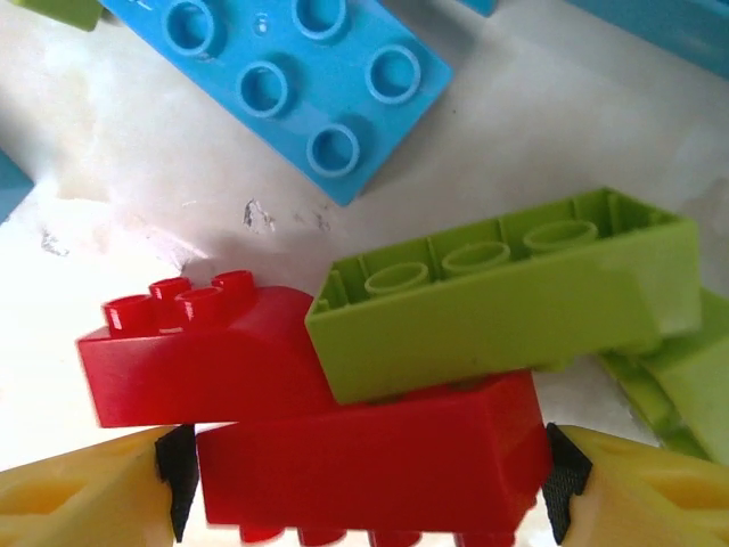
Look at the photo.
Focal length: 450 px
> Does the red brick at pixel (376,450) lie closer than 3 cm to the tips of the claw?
Yes
